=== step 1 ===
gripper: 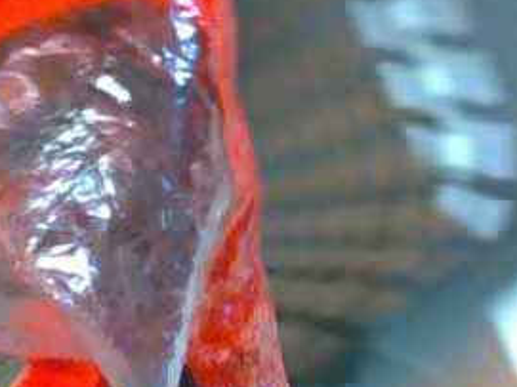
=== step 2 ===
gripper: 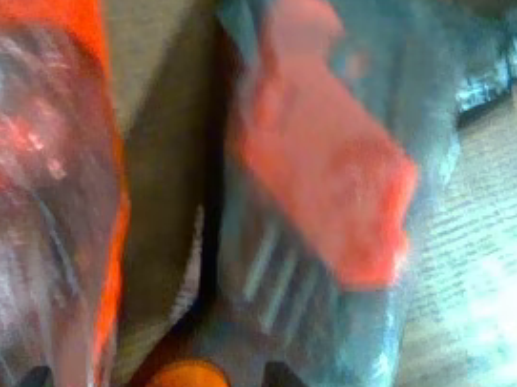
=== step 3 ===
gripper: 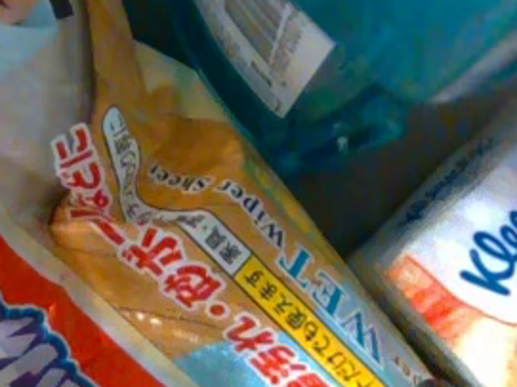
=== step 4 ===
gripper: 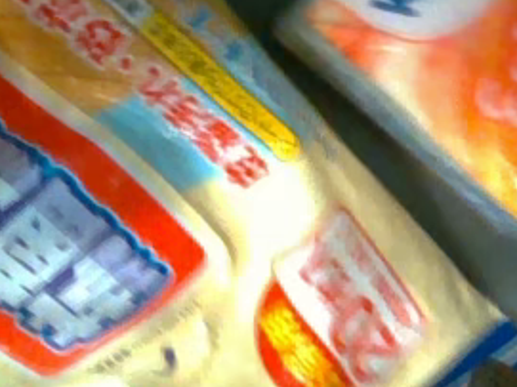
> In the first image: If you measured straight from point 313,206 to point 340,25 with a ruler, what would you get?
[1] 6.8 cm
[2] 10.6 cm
2
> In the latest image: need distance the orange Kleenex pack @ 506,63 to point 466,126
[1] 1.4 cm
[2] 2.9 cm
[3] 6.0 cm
1
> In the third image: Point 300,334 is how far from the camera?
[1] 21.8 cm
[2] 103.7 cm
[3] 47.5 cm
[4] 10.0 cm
4
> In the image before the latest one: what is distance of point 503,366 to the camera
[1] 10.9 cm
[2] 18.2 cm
1
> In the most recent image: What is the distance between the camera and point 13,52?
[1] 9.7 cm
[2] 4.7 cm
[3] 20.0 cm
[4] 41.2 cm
1
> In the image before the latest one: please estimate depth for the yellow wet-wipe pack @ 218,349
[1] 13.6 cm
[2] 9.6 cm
2
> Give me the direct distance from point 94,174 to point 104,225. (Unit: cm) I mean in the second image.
1.0 cm
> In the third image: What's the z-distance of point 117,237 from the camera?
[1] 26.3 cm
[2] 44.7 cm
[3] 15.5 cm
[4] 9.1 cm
4
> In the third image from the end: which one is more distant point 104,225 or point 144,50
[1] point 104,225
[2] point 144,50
2
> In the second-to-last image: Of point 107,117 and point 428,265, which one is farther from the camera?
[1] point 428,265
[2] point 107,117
1
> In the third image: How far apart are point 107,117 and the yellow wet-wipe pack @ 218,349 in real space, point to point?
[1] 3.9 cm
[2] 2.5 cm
1
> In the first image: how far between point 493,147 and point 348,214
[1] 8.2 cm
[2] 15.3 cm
1
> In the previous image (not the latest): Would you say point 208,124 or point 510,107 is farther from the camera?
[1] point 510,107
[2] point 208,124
1
